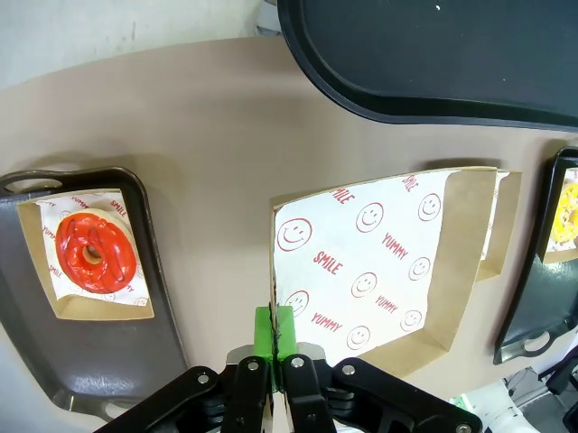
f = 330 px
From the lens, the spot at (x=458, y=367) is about 0.48 m away.
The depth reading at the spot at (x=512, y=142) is 0.33 m.
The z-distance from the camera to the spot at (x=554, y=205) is 0.33 m.
